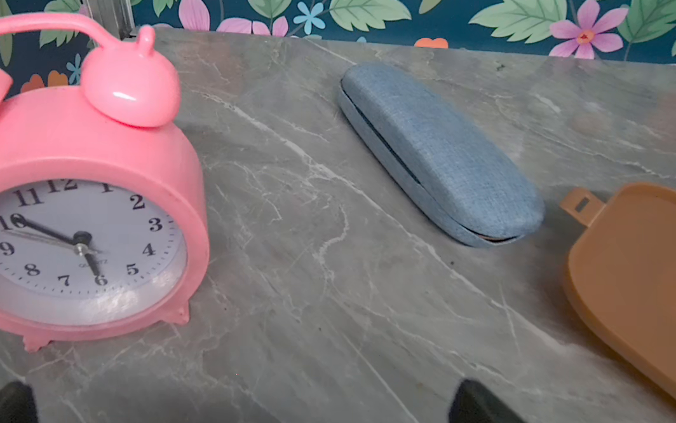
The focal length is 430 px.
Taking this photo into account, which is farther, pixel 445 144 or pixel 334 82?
pixel 334 82

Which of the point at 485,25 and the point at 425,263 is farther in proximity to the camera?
the point at 485,25

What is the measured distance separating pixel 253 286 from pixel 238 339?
28 mm

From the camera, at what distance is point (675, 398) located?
0.645 feet

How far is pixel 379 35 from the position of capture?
44.5cm

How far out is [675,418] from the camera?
0.212 m

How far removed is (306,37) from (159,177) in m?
0.346

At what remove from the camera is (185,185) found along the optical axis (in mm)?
159

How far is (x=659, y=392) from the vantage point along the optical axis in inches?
8.60

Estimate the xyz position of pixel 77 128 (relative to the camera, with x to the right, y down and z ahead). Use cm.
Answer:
(-9.2, -2.7, 13.4)

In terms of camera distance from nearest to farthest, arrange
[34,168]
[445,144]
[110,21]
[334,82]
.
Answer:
1. [34,168]
2. [445,144]
3. [334,82]
4. [110,21]

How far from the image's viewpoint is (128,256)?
18.3 centimetres

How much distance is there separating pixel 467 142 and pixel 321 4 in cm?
24.2

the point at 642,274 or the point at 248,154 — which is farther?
the point at 248,154

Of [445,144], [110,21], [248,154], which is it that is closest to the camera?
[445,144]

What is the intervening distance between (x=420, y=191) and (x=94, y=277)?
185 millimetres

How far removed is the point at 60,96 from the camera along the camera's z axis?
5.61 inches

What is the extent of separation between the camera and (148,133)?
0.500 ft

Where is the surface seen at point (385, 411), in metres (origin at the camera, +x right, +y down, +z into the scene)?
(0.017, 0.076, 0.193)

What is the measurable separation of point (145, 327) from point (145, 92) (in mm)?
108

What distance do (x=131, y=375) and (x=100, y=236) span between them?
60mm

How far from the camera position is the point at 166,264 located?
190mm

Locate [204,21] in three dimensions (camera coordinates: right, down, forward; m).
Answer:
(-0.151, -0.201, 0.445)
